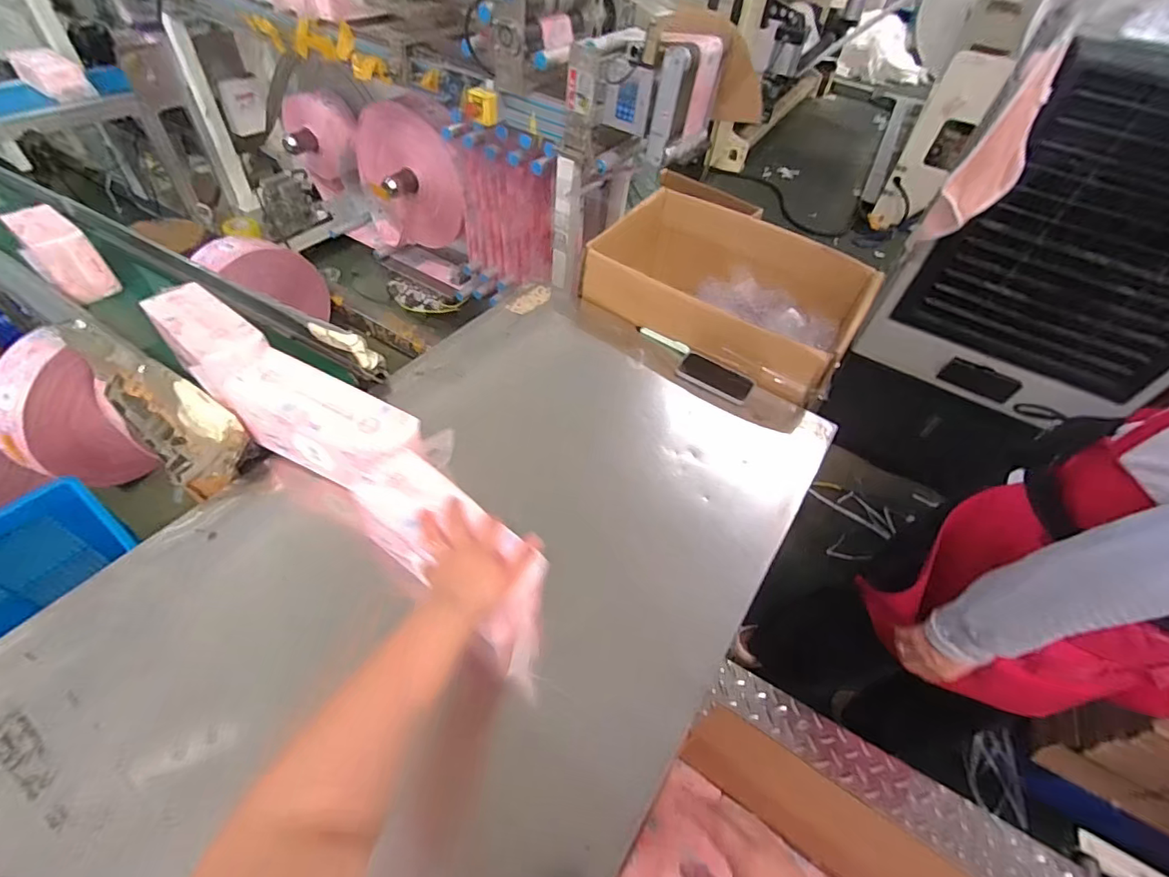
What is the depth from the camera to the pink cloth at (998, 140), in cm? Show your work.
Opposite edges: (1071, 36), (933, 241)
Physical span across the view ≈ 56.3 cm
Span in pixels = √((1071 − 933)² + (241 − 36)²) = 247 px
Focal length ≈ 510 px
Distance from the camera = focal length × physical span / span in pixels = 510 × 56.3 / 247 = 116.2 cm
